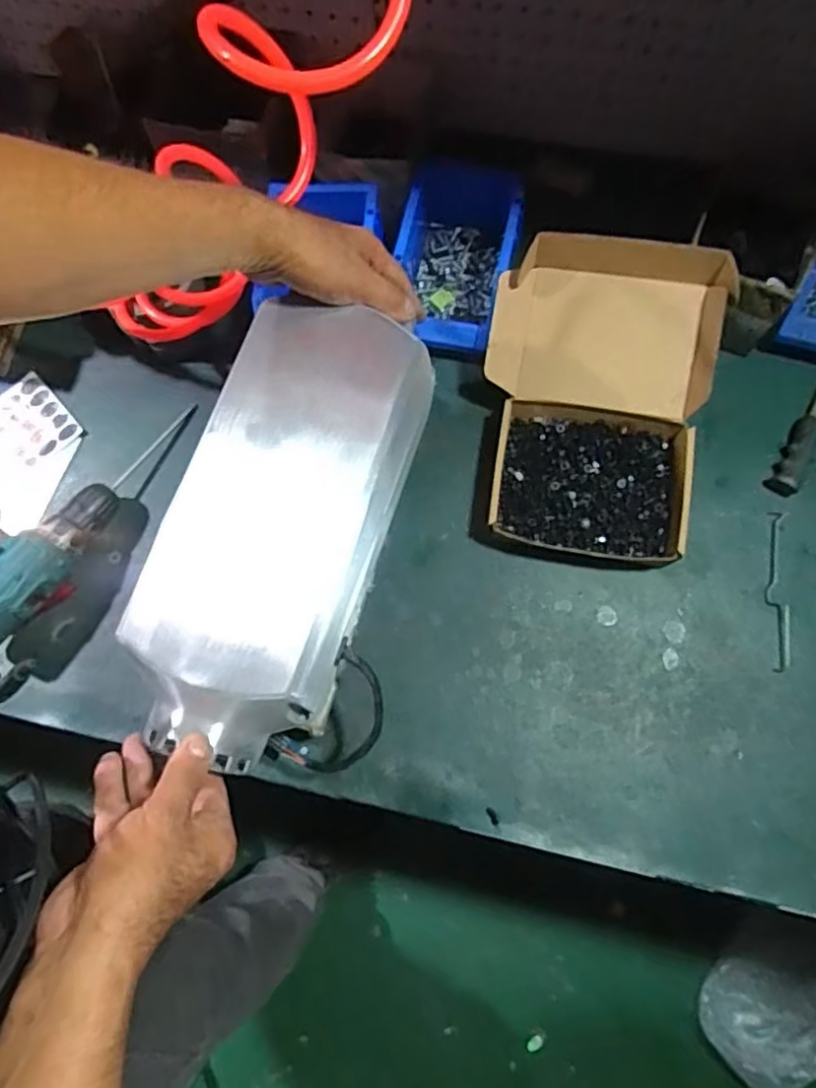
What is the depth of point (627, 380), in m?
0.55
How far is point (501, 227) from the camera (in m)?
0.63
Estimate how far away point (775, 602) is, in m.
0.59
